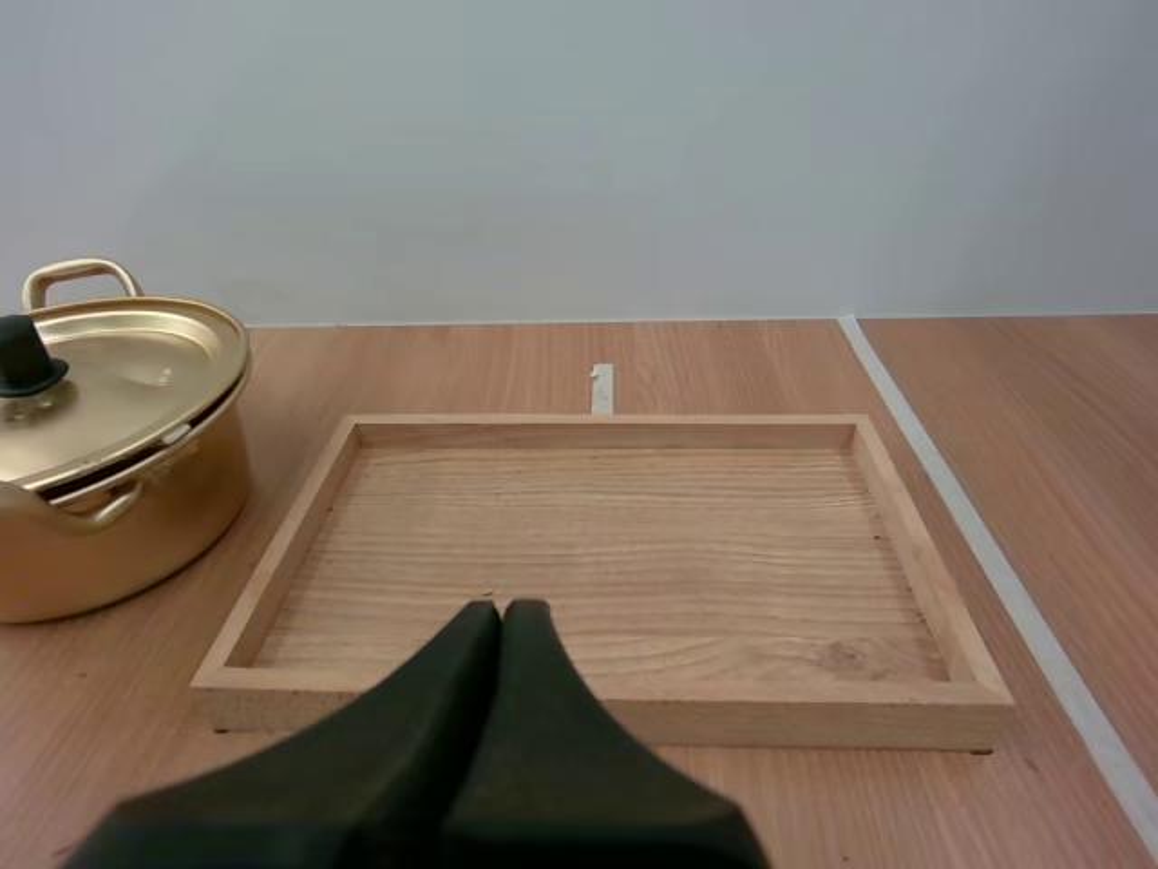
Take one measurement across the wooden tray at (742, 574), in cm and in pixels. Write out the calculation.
Real span ≈ 26.0 cm
Edge pixels: (255, 572), (954, 583)
Span in pixels = √((954 − 255)² + (583 − 572)²) = 699 px
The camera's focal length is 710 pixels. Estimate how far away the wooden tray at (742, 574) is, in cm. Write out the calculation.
Distance = focal length × real span / span in pixels = 710 × 26.0 / 699 = 26.4 cm
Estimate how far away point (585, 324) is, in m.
0.481
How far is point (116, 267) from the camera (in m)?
0.365
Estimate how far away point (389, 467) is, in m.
0.343
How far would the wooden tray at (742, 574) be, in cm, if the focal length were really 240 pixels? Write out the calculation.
Distance = focal length × real span / span in pixels = 240 × 26.0 / 699 = 8.9 cm
